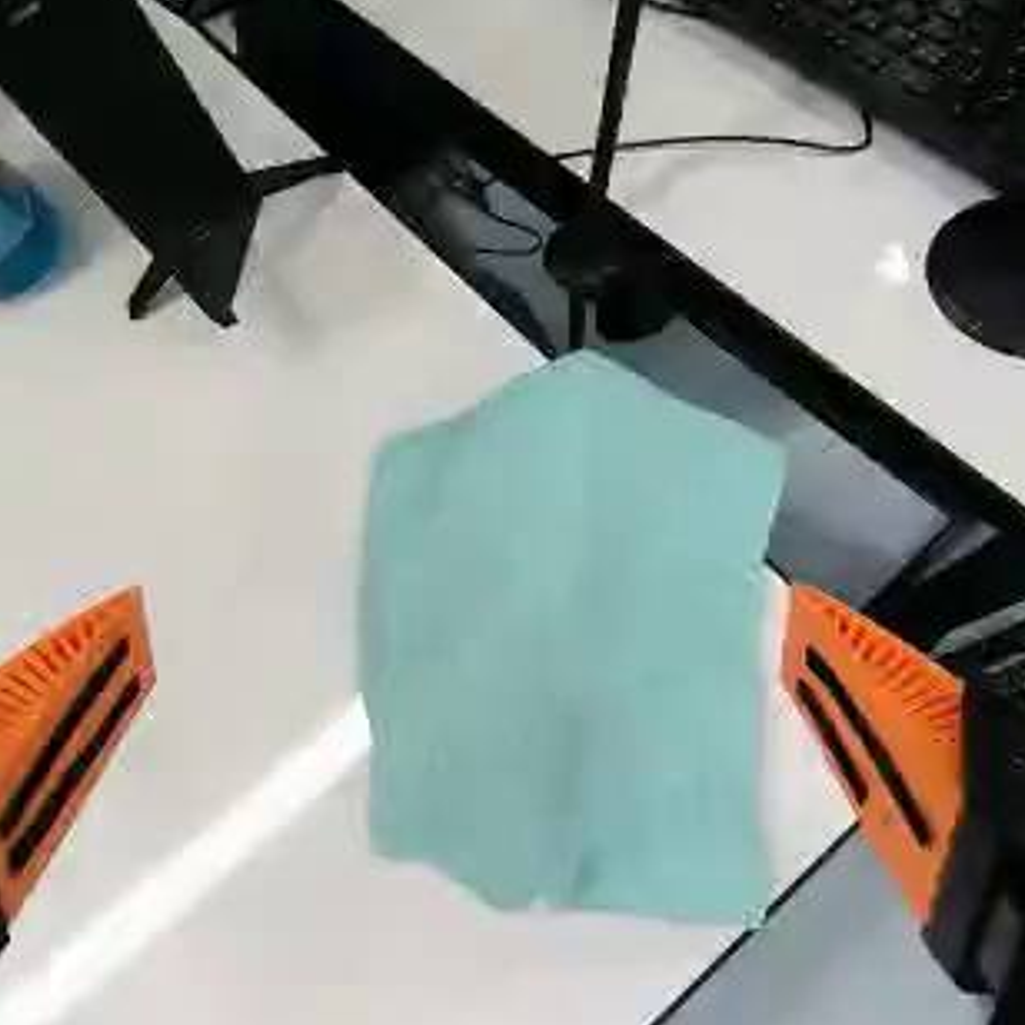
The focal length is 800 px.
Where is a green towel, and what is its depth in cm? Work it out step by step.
Position in the image: (574, 633)
Edge pixels: (565, 911), (573, 355)
Size in the image = sqrt((573 - 565)^2 + (911 - 355)^2) = 556 px
True size: about 23.4 cm
Distance = focal length * true size / size in the image = 800 * 23.4 / 556 = 33.7 cm
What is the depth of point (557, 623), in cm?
34.0
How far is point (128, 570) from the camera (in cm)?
40.8
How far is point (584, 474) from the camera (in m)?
0.36
